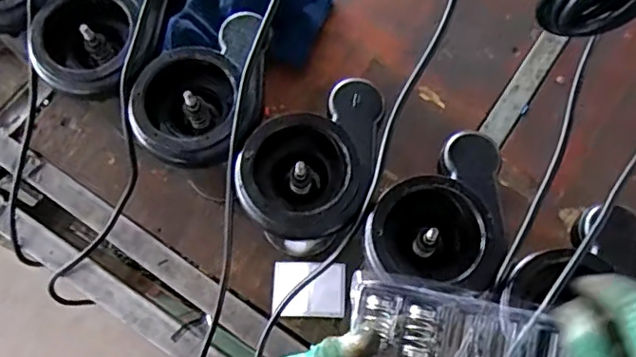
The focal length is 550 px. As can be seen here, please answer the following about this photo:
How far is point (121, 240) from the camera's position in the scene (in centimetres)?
66.3

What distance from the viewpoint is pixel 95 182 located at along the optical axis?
2.291ft

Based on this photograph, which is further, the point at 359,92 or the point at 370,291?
the point at 359,92

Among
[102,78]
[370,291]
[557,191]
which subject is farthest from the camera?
[557,191]

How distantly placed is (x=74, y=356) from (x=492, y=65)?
119.8 cm

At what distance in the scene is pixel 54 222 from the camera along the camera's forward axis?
0.83 m

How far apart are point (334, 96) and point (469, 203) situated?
0.16 m

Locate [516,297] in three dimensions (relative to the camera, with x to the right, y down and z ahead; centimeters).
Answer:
(16.8, 10.1, 45.5)

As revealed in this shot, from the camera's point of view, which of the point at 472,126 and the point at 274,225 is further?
the point at 472,126

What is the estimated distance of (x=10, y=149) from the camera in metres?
0.72

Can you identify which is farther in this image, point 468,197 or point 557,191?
point 557,191

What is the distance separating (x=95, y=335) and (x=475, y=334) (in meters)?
1.21

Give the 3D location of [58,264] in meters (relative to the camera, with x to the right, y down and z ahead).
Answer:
(-0.308, 0.103, 0.658)

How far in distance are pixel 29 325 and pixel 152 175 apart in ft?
2.79

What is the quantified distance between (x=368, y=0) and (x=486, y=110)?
23.1 centimetres

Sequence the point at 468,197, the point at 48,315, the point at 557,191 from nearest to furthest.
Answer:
the point at 468,197
the point at 557,191
the point at 48,315

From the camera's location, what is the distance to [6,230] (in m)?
0.68

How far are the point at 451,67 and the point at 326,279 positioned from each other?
1.098ft

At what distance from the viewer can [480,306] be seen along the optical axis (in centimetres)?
39.6

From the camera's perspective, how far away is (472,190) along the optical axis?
494 millimetres

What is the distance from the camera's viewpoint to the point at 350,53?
74.9 cm

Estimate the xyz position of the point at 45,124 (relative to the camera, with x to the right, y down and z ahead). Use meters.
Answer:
(-0.358, -0.070, 0.736)

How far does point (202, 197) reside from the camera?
0.68 m
